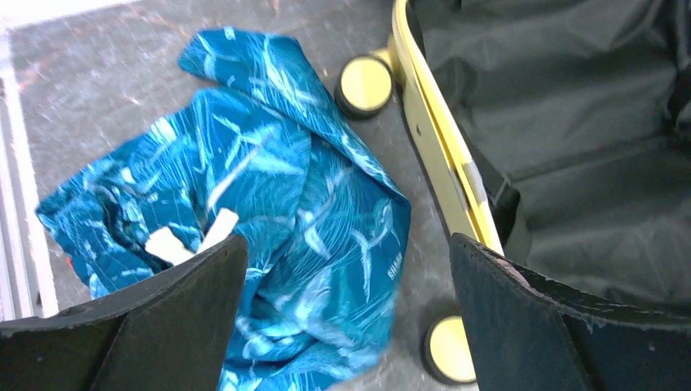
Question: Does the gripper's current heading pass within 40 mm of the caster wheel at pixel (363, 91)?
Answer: no

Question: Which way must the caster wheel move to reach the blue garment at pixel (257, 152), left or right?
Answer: left

